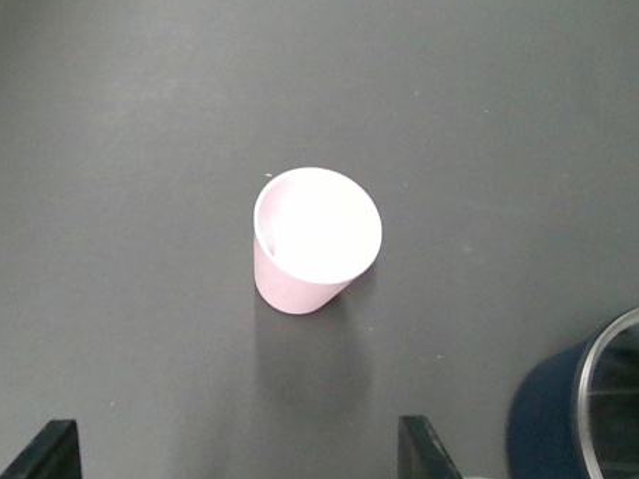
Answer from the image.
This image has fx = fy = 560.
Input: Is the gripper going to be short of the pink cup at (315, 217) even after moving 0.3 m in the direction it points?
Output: No.
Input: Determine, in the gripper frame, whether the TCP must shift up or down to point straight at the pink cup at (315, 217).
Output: Up.
